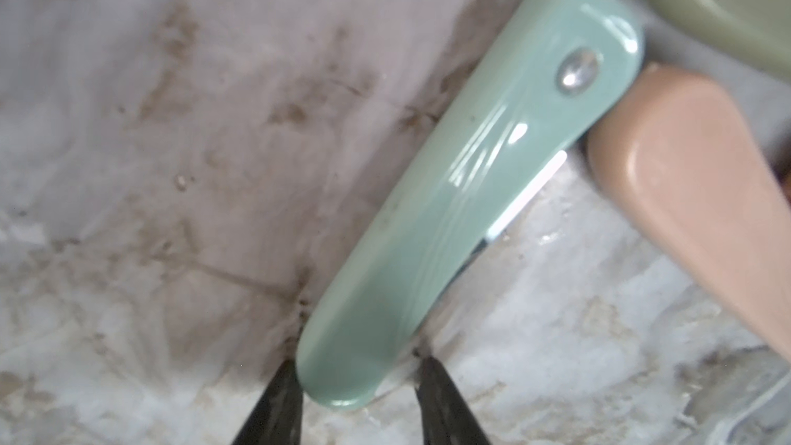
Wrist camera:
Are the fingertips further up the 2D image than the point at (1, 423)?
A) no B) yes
B
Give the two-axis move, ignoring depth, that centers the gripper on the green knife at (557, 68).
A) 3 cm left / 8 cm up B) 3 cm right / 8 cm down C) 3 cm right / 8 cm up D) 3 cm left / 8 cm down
C
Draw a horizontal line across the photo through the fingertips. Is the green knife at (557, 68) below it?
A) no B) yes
A
